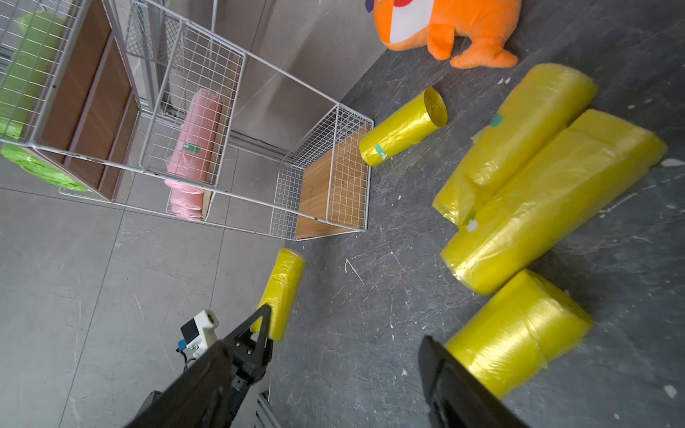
**Question:** For the fingertips to meet the yellow roll at pixel <419, 118>, what sideways, vertical and forward/back shift is required? Roughly is fine.
**Answer:** Right by 110 millimeters, up by 55 millimeters, forward by 258 millimeters

**Question:** how far r the fingers from the stray pink roll at pixel <184, 199>
Roughly is fine.
**Answer:** 401 millimeters

**Question:** wrist camera vertical offset from the tool axis to the orange plush shark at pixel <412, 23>
Roughly is fine.
**Answer:** Up by 156 millimeters

**Question:** Is the gripper to the left of the orange plush shark in the image? (yes/no)
**Answer:** Yes

**Question:** Along the gripper's pointing direction, how far is the fingertip plane from the orange plush shark? Roughly is fine.
**Answer:** 315 millimeters

